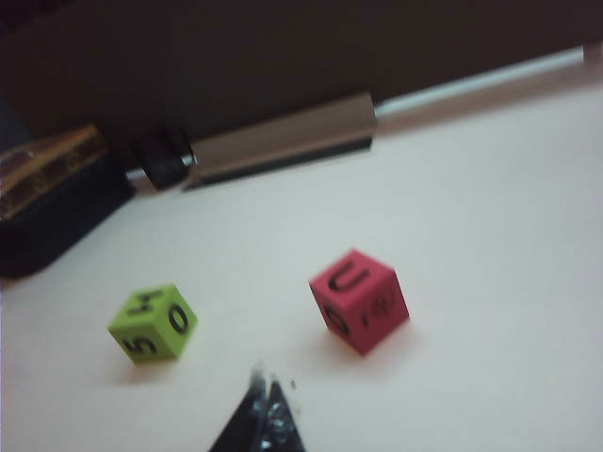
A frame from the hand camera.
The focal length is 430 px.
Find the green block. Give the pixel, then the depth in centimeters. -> (152, 322), 38.8 centimetres
